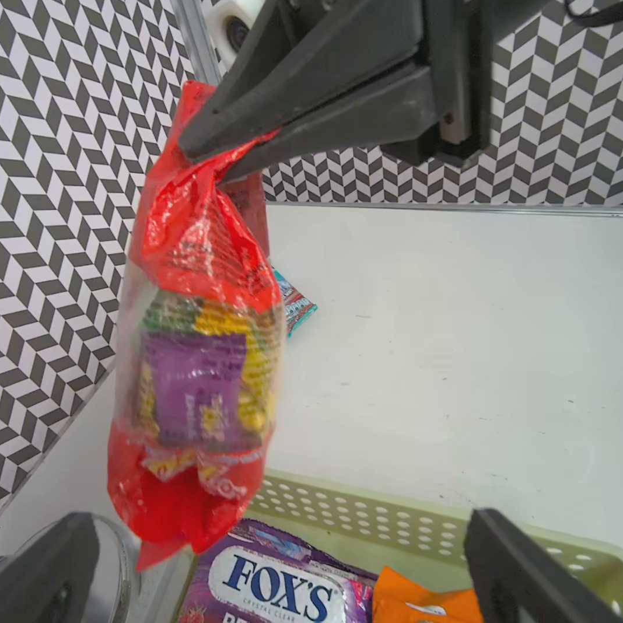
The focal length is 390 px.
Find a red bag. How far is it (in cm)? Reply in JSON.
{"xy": [202, 315], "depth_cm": 12.0}
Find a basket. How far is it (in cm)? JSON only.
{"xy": [374, 529], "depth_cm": 29.9}
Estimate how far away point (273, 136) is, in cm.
13.0
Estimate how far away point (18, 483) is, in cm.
45.4
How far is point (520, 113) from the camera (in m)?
0.524
